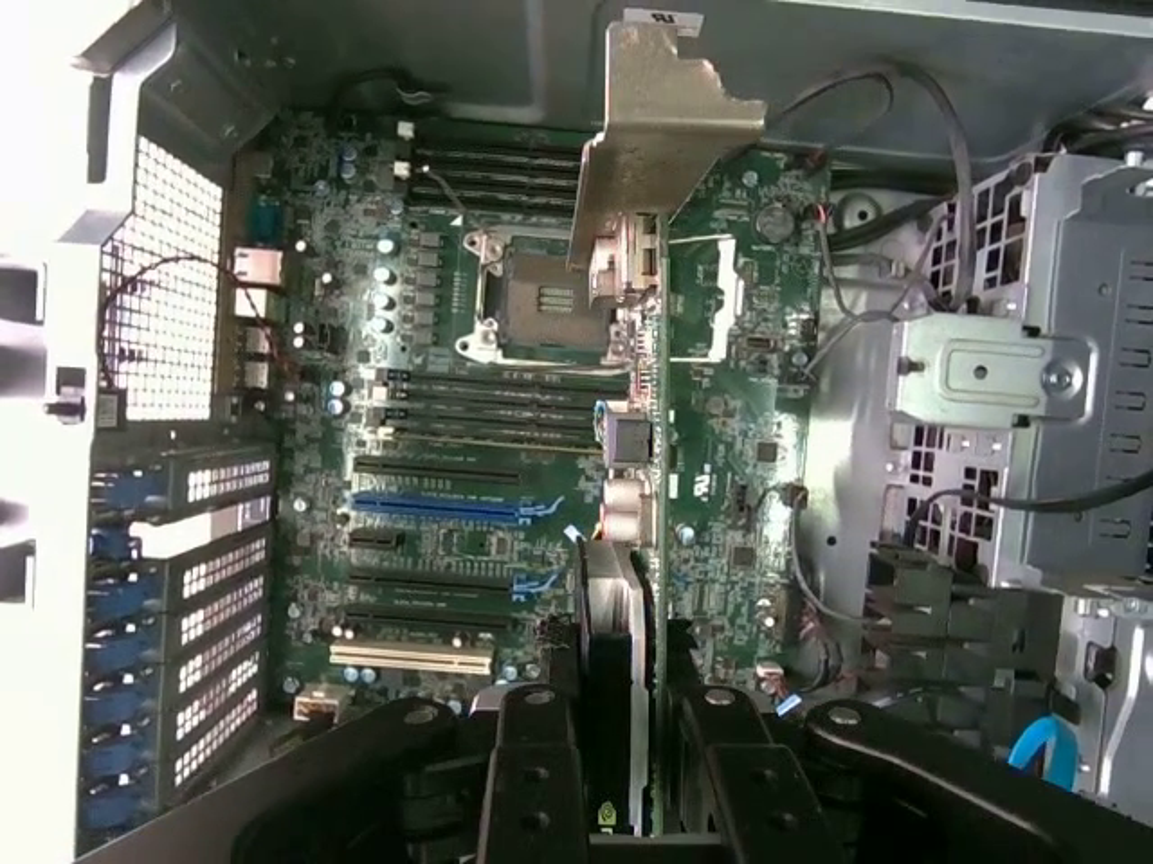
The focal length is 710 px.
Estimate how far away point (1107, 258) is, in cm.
31.2
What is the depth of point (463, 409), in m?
0.383
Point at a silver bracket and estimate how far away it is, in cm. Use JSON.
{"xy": [962, 369], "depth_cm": 31.0}
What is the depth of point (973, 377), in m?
0.310
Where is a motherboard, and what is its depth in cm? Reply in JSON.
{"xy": [487, 414], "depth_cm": 38.3}
